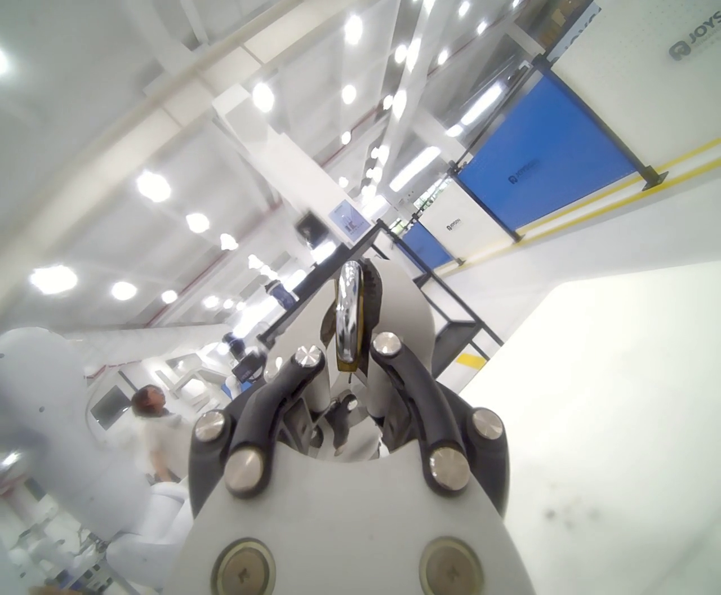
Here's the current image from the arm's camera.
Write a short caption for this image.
Gripper holding a shiny object indoors
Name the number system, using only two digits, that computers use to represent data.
Binary
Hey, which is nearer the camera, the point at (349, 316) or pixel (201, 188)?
the point at (349, 316)
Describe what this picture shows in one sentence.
A robotic gripper holds a shiny metallic object in a bright, tilted view of a large indoor hall with ceiling lights, partition panels and a person in the background.
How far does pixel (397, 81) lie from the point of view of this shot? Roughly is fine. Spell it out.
four hundred seventy-seven centimetres
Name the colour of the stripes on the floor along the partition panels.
The floor stripes are yellow.
